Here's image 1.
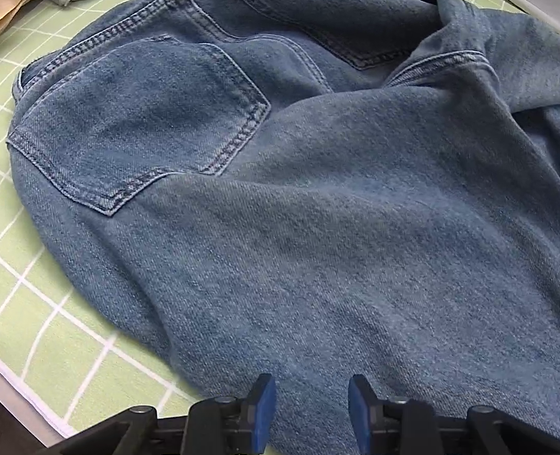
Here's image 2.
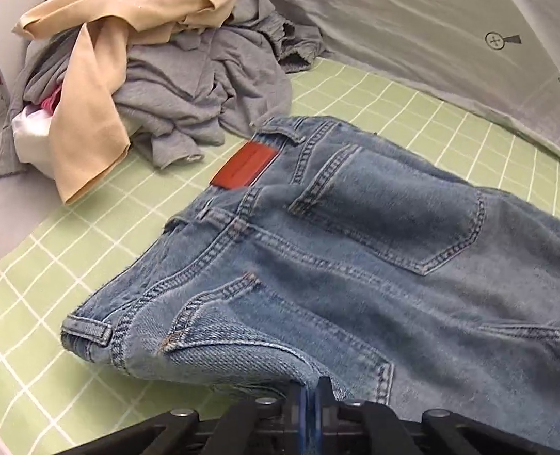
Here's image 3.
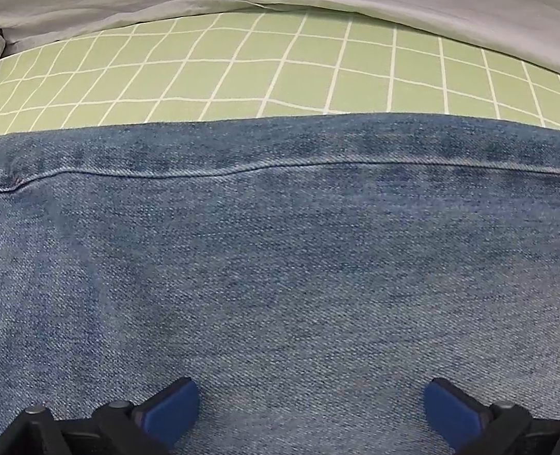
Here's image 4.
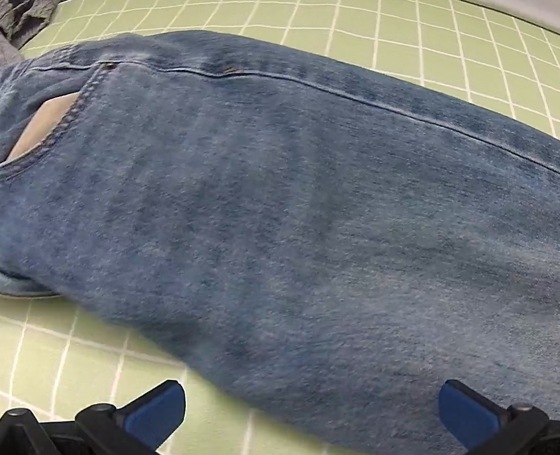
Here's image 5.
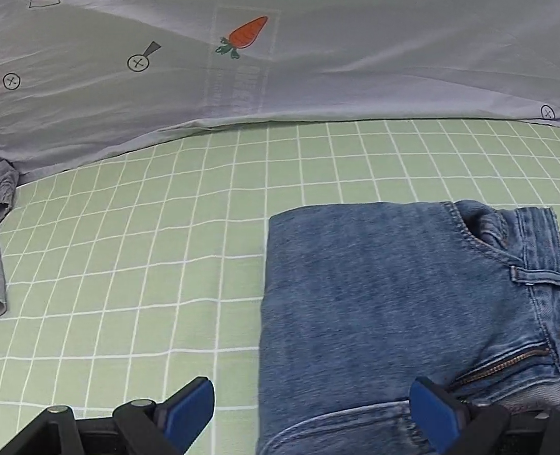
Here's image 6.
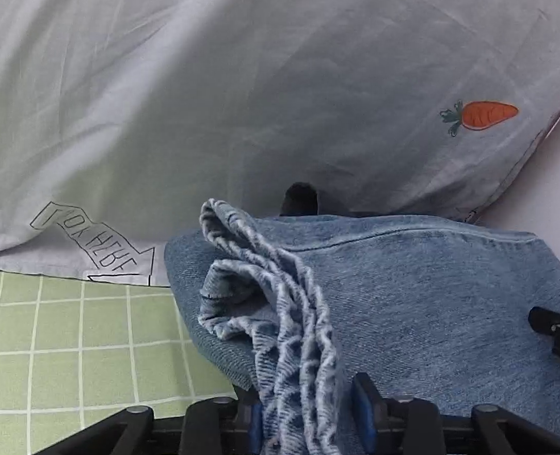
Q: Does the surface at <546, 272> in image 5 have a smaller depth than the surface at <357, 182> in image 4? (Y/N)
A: N
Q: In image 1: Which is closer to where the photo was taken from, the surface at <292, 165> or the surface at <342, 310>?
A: the surface at <342, 310>
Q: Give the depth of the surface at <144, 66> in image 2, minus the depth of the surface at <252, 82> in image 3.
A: 10.1 cm
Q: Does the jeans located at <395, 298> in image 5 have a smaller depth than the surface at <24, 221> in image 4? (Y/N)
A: N
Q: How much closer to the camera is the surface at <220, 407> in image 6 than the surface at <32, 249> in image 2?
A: 21.9 cm
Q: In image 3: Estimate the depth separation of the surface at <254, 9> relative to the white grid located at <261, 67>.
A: 5.3 cm
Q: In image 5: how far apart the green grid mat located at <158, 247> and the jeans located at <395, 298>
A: 24.2 cm
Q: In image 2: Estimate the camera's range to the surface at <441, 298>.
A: 27.1 cm
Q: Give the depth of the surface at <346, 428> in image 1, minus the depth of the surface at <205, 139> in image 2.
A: -25.4 cm
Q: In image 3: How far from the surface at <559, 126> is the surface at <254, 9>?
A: 27.6 cm
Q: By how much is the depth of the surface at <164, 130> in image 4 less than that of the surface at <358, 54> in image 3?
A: 6.3 cm
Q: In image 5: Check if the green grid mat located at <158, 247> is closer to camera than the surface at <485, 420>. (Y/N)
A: N
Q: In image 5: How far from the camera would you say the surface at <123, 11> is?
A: 39.1 cm
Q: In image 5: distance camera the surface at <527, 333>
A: 21.0 cm
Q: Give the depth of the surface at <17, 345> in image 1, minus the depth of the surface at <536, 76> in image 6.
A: -8.4 cm
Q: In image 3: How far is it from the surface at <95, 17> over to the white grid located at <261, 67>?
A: 23.1 cm
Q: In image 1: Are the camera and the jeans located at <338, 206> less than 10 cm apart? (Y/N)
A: N
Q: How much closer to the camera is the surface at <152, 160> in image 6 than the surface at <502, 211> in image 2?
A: 4.5 cm
